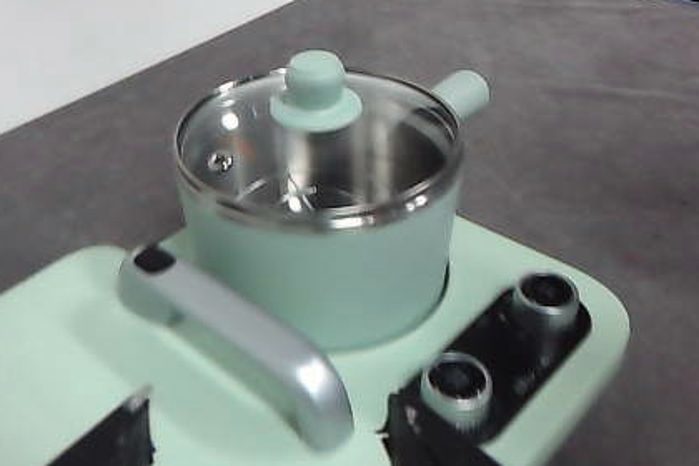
- From fingertips to the flat griddle lid at (x=59, y=418), what's the distance?
- About 24.3 cm from the flat griddle lid at (x=59, y=418).
